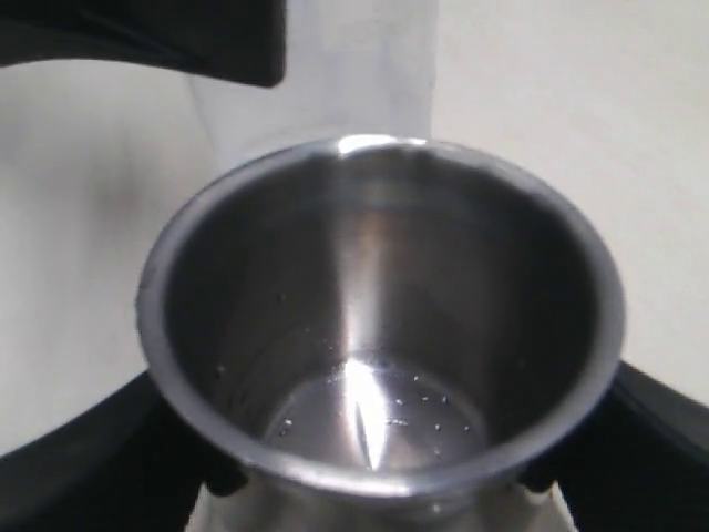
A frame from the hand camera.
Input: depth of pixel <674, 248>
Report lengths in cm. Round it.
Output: Approximately 20 centimetres.
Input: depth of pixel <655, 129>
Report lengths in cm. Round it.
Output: Approximately 26 centimetres.
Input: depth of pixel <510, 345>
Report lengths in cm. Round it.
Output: Approximately 12 centimetres.
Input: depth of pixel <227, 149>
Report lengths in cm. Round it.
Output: Approximately 26 centimetres.
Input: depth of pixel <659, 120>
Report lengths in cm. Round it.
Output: Approximately 27 centimetres.
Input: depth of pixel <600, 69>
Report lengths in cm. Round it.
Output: Approximately 31 centimetres.
